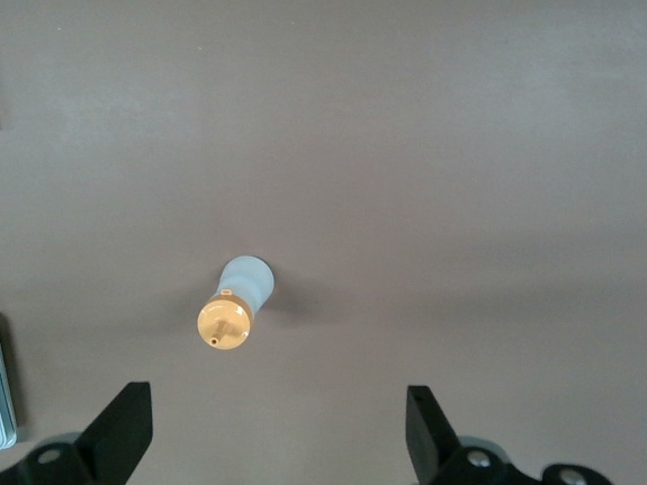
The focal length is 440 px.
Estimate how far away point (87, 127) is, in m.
0.556
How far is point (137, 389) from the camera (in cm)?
14.1
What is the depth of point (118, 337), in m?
0.607
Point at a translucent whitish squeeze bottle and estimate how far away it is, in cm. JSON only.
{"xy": [226, 317], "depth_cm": 42.6}
